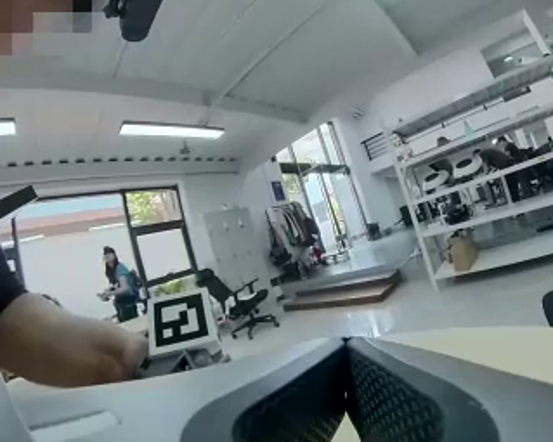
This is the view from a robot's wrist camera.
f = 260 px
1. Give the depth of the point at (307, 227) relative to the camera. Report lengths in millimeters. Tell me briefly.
The depth of the point at (307, 227) is 5361 millimeters.
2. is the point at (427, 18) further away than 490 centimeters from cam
no
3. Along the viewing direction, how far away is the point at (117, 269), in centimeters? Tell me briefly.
The depth of the point at (117, 269) is 329.9 centimeters.
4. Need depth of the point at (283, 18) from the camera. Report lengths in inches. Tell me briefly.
In this image, the depth of the point at (283, 18) is roughly 77.8 inches.
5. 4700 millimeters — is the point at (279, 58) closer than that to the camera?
yes
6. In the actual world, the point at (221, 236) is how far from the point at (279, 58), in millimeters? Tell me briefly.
Going straight from the point at (221, 236) to the point at (279, 58) covers 2751 millimeters.
